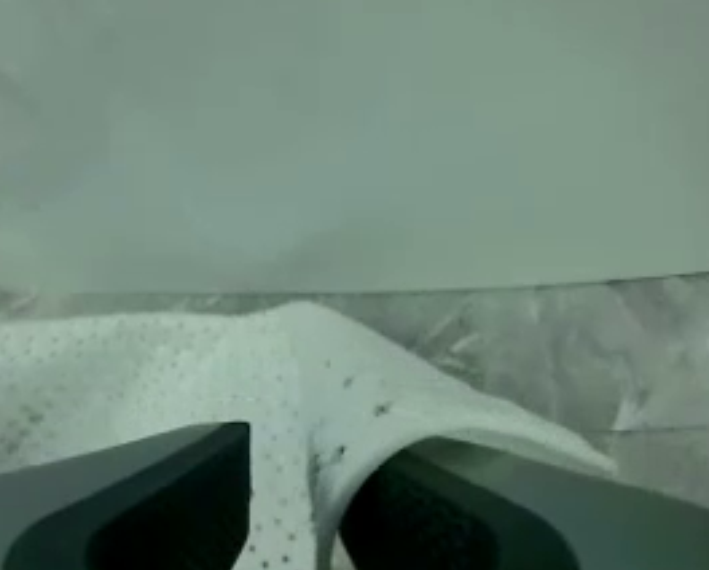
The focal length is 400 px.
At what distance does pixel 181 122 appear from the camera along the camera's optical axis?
0.828ft

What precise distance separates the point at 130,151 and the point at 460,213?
10.19 inches

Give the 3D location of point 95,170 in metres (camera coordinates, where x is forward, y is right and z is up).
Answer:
(0.312, -0.234, 0.100)

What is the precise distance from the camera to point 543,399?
0.826ft

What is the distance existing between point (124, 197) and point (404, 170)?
258 mm

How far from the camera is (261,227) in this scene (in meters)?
0.317

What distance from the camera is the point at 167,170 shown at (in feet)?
0.962

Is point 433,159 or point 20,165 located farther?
point 20,165

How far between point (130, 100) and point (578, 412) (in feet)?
1.199

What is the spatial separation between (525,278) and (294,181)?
0.583 ft

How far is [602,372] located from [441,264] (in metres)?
0.129

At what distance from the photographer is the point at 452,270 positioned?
29.9 centimetres

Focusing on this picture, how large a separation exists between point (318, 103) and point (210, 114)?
0.256ft

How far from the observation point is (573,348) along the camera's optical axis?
26.2 cm

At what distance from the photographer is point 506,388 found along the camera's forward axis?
262mm

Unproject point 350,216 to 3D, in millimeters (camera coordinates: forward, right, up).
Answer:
(285, -2, 48)

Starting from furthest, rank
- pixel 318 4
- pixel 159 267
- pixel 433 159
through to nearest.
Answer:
pixel 159 267
pixel 433 159
pixel 318 4

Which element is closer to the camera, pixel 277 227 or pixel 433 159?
pixel 433 159

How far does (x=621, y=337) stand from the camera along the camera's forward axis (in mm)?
253

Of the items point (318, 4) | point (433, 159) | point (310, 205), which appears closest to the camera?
point (318, 4)

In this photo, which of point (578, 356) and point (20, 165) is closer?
point (578, 356)

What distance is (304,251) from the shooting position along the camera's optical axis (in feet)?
1.072

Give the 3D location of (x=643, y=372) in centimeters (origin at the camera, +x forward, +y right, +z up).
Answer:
(23.6, 18.1, -5.8)
